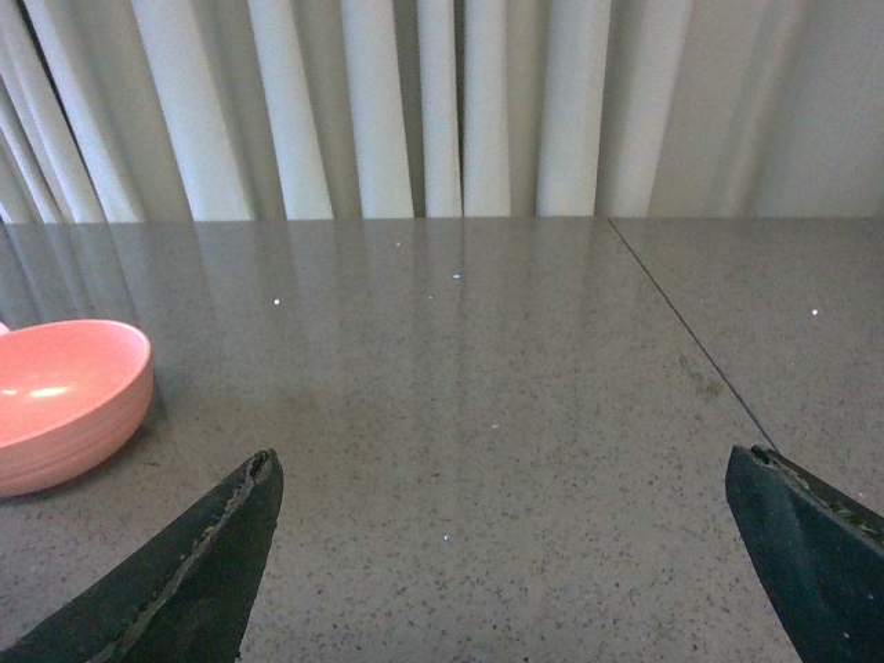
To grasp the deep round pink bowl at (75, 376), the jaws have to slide left.
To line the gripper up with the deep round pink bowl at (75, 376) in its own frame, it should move 259 mm to the left and 139 mm down.
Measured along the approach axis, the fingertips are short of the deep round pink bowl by 232 mm.
